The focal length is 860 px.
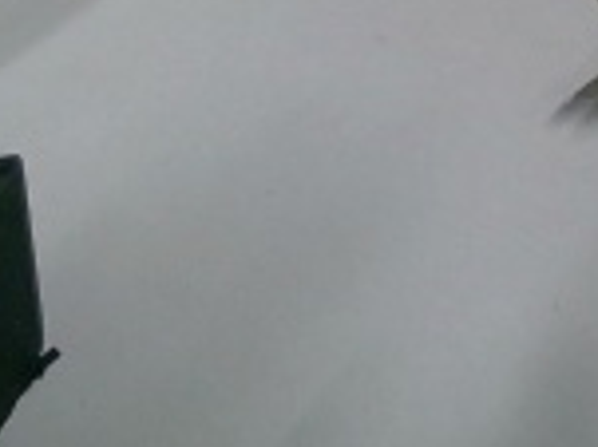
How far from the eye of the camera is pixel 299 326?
158mm

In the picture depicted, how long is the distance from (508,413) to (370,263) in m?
0.037

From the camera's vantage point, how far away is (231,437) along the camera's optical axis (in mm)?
146

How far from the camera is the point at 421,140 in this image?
0.600 feet

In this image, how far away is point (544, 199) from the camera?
176mm

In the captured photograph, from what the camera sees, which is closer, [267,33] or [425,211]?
[425,211]

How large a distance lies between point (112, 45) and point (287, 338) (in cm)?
8.2

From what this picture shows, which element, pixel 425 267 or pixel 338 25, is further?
pixel 338 25

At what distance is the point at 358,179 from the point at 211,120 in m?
0.034

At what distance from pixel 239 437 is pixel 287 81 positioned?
0.081 m

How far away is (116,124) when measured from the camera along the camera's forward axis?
0.598ft

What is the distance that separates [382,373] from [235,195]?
0.046 m

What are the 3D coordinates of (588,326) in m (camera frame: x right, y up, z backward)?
(0.054, -0.019, -0.160)

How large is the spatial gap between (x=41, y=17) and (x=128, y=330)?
0.084 metres

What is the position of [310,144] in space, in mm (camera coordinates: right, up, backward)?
(3, 17, -181)

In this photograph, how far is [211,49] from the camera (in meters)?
0.196

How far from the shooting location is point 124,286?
16.1cm

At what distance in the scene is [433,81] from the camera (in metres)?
0.193

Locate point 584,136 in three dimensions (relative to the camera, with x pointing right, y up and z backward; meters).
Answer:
(0.064, 0.019, -0.186)

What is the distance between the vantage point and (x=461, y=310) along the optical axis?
161 mm

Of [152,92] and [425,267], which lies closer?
[425,267]
